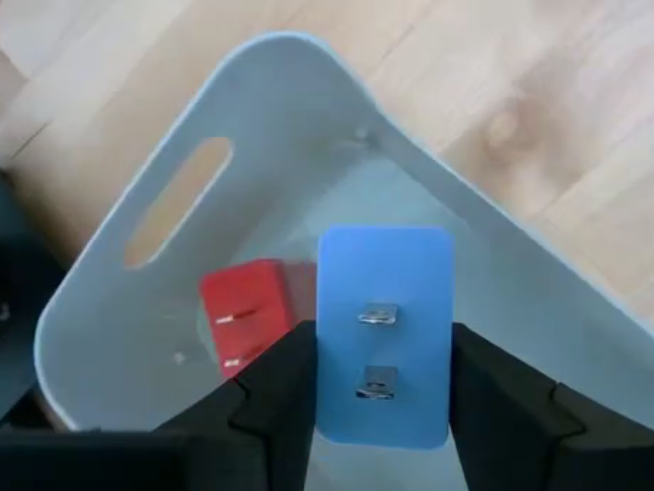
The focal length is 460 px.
Query: A cursor meant for the blue block at (x=384, y=264) was placed on the red plug block at (x=246, y=297) by mistake. Which direction, as seen in this photo, corrects it: left or right?
Result: Right
Query: To decrease the gap between the blue block at (x=384, y=264) and the red plug block at (x=246, y=297) by moving only the blue block at (x=384, y=264), do I sweep it left or right in the image?
Result: Left
Query: If the blue block at (x=384, y=264) and the red plug block at (x=246, y=297) were slid sideways until both sat on one line of sight from the camera, which would block the view of the other, the red plug block at (x=246, y=297) or the blue block at (x=384, y=264)?
Result: The blue block
